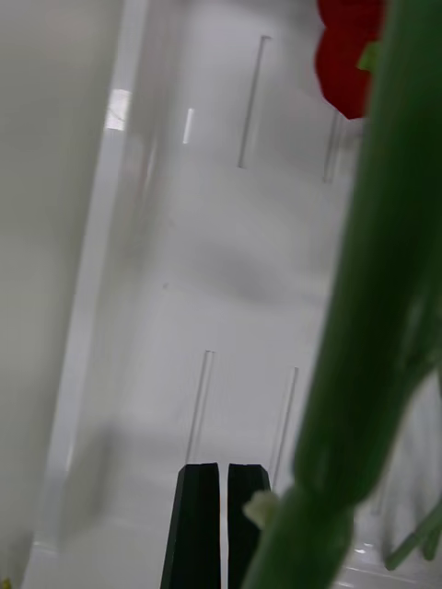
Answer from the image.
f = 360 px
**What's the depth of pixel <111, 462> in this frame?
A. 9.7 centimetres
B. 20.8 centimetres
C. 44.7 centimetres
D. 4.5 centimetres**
B.

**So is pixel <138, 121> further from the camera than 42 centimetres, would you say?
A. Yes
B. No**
B.

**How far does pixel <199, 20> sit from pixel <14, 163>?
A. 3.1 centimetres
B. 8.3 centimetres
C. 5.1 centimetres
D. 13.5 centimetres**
D.

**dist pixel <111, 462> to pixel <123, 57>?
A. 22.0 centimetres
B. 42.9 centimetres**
A.

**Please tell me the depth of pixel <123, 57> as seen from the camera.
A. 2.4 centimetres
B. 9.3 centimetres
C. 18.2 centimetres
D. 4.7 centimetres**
C.

